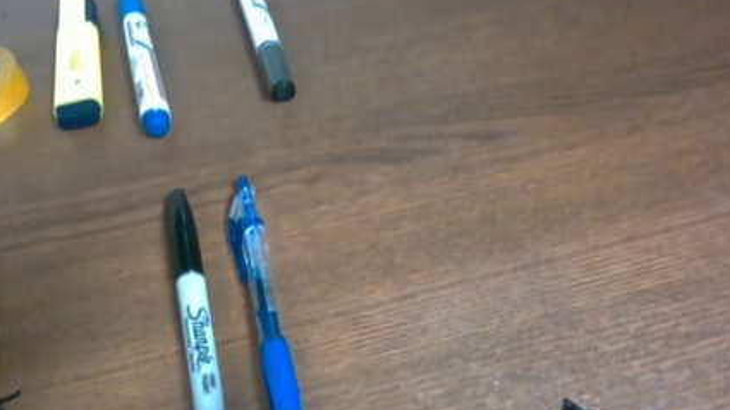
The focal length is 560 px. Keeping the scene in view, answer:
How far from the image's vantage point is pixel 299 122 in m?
0.300

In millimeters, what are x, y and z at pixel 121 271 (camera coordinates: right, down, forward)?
(-109, 30, 237)

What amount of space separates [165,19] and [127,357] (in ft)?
0.773

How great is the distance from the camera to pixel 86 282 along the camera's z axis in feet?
0.764

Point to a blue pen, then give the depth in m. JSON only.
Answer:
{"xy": [268, 364], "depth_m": 0.207}

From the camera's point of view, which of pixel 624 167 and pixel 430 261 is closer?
pixel 430 261

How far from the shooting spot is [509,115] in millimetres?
308

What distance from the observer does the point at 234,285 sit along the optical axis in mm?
236

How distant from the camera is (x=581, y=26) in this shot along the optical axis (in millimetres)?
358

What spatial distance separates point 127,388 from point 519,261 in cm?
17.1

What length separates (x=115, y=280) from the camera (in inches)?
9.23

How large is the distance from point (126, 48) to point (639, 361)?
319 mm

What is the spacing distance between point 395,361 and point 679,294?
12.1 cm

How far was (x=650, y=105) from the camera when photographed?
0.316 m

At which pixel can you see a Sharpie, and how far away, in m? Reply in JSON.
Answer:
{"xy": [198, 364], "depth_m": 0.201}

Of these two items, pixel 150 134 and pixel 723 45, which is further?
pixel 723 45

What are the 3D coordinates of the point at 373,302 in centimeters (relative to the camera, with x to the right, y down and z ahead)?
(0.3, 4.1, 23.4)

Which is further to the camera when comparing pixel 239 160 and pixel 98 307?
pixel 239 160

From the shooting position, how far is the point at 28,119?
29.6 cm
